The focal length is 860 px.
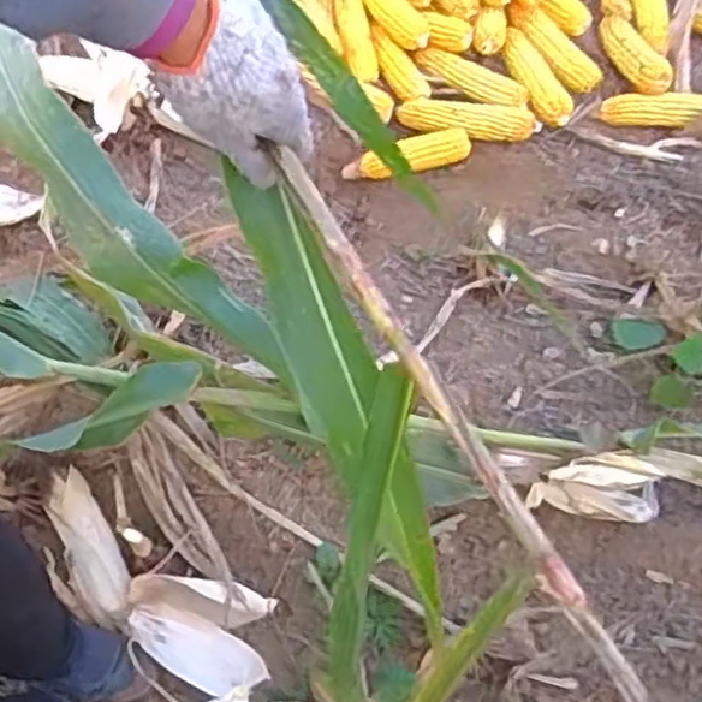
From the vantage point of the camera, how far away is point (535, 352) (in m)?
1.31

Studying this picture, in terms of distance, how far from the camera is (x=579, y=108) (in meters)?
1.55

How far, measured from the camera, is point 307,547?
1167 mm

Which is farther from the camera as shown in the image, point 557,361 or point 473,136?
point 473,136

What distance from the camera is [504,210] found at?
1471 mm

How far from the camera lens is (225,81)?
0.45 m

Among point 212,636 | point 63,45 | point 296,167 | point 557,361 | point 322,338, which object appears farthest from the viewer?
point 63,45

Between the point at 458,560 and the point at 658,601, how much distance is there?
0.821 ft

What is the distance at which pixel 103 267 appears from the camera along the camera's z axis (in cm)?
100.1

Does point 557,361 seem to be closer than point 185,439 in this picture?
No

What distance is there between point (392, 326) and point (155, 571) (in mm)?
746

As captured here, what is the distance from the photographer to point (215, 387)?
104.3cm

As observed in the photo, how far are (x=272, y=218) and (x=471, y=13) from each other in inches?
45.63

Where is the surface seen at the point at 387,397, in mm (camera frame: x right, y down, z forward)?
(24, 32, 597)

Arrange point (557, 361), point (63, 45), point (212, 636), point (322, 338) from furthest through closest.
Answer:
1. point (63, 45)
2. point (557, 361)
3. point (212, 636)
4. point (322, 338)

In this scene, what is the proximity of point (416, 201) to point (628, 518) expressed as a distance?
0.62 meters

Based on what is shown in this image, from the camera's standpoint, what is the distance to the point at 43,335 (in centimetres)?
110.4

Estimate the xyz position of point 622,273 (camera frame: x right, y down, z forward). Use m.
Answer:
(0.416, -0.119, 1.412)

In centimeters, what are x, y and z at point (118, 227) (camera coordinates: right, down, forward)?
(-26.5, -14.0, 96.0)

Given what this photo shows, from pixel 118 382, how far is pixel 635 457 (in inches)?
24.53

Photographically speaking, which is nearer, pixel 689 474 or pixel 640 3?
pixel 689 474

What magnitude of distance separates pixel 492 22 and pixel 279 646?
3.662 ft

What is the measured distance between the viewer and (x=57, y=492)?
45.28 inches
